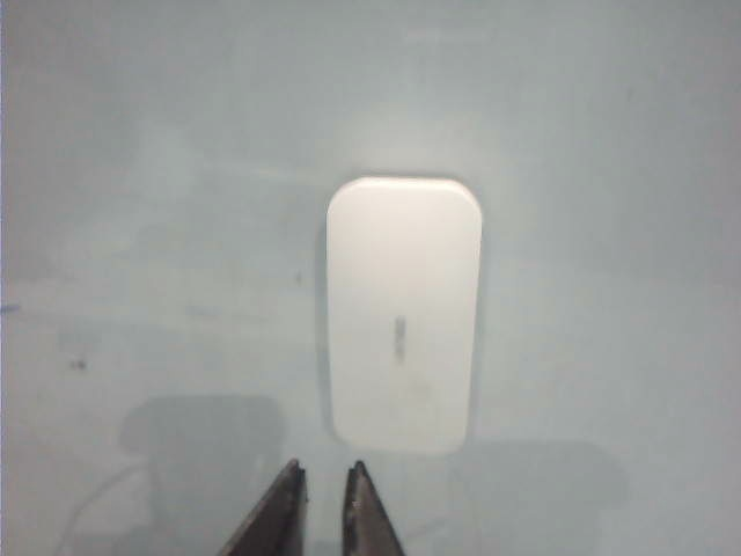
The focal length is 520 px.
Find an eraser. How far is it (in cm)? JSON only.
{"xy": [404, 314], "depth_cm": 24.1}
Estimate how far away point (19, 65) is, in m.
0.229
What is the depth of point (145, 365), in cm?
27.4
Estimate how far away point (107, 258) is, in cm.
25.7
